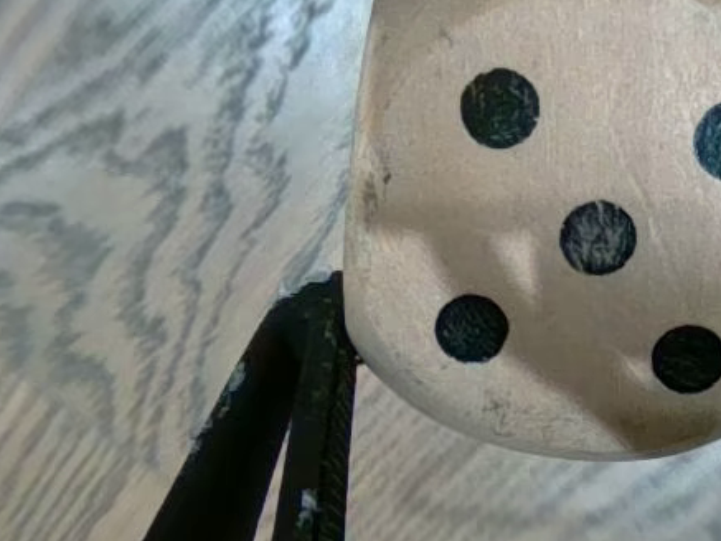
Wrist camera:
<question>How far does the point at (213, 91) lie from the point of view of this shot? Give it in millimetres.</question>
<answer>339 millimetres.</answer>
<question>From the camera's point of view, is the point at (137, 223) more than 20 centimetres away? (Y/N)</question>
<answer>Y.</answer>
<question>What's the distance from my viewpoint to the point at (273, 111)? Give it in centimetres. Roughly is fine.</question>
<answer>34 centimetres.</answer>
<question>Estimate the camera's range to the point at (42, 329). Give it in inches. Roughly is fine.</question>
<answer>14 inches.</answer>
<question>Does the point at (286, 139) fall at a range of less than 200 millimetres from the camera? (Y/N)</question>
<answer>N.</answer>
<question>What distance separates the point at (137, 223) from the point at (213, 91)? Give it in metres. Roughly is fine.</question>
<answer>0.05 metres.</answer>
